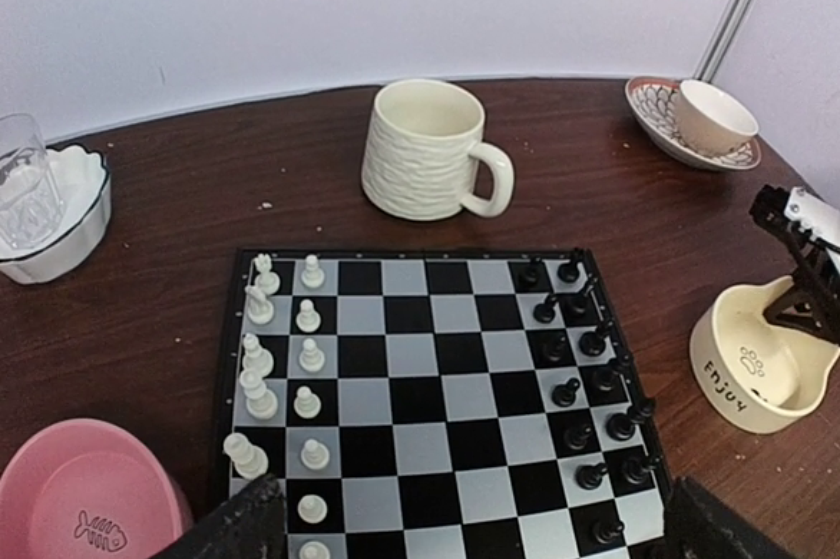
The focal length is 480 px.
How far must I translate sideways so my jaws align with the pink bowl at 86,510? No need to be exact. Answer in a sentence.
Relative to the jaws, the side-to-side position of the pink bowl at 86,510 is 0.23 meters to the left.

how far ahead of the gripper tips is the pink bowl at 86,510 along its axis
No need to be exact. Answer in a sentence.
Measured along the approach axis, the fingertips are short of the pink bowl at 86,510 by 0.05 meters.

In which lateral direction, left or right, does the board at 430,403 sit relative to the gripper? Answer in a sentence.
Relative to the end effector, the board at 430,403 falls on the left.

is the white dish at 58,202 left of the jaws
Yes.

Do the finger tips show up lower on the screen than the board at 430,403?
Yes.

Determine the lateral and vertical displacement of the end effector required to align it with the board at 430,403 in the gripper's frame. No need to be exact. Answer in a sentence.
Aligning the claw with the board at 430,403 in the gripper's frame takes 0.03 meters to the left and 0.11 meters down.

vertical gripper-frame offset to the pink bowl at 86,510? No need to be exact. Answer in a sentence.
The up/down move of the end effector in its own frame that lines it up with the pink bowl at 86,510 is 0.13 meters down.

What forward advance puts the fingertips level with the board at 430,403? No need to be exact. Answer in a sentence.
In the pointing direction, the distance still to close between the jaws and the board at 430,403 is 0.16 meters.

